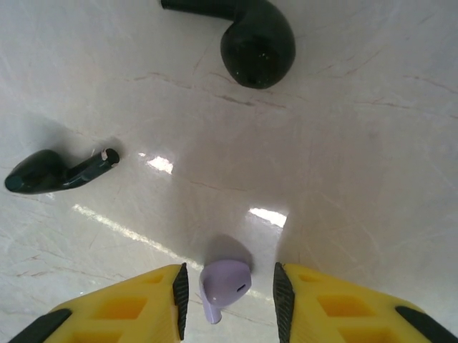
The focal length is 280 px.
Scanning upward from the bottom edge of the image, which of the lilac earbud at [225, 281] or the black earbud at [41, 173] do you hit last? the black earbud
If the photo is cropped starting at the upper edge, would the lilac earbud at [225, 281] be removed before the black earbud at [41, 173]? no
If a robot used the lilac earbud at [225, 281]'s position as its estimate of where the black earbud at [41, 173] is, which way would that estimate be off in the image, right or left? right
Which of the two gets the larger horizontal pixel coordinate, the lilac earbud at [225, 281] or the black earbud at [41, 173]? the lilac earbud
